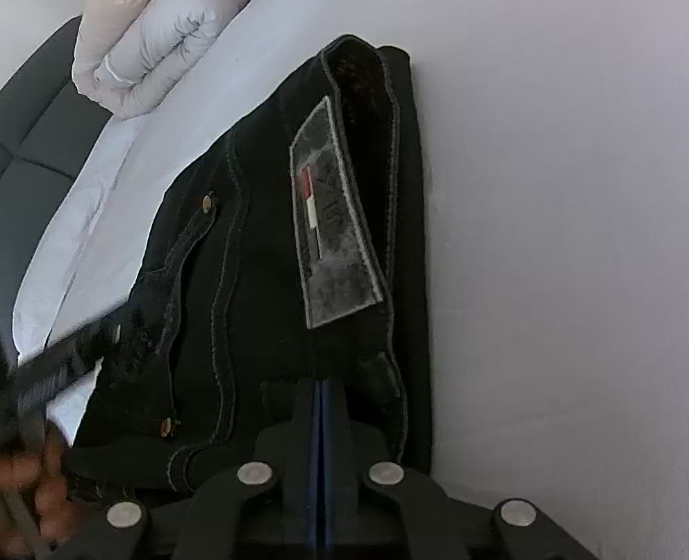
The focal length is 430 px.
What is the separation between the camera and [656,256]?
0.09 m

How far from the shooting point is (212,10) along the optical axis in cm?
101.3

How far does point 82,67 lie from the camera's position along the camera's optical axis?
117.1cm

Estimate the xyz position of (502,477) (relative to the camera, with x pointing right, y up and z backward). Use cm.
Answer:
(4.3, -5.2, -10.1)

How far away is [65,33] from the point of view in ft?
5.47

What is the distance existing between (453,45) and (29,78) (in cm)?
220.2

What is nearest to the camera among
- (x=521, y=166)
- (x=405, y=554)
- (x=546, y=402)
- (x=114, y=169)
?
(x=405, y=554)

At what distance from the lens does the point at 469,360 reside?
0.12m

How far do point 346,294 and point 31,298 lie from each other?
139.1 centimetres

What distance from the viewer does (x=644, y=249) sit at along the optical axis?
9.6 cm

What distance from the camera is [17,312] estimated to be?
1124 mm

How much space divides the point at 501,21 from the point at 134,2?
4.121 ft

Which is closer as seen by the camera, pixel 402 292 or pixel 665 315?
pixel 665 315

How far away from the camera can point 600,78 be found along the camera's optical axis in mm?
125

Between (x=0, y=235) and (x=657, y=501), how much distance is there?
1.91m

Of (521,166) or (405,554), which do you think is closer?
(405,554)

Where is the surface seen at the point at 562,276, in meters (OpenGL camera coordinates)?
(0.063, 0.001, -0.113)

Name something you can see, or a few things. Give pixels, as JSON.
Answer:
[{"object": "jeans", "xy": [252, 284]}]
